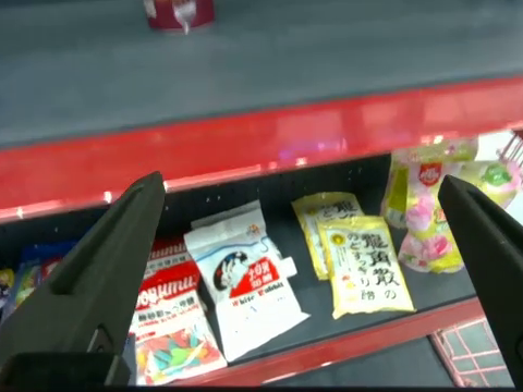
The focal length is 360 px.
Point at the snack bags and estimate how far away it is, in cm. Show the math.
Location: (366, 261)
Endpoints: (328, 272), (396, 259)
Span in the image = √((396 - 328)² + (272 - 259)²) = 69 px
Physical span ≈ 12.5 cm
Distance from the camera = focal length · physical span / span in the image = 360 · 12.5 / 69 = 65.2 cm
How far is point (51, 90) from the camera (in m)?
0.254
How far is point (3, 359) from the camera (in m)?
0.061
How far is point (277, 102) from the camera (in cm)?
23.3
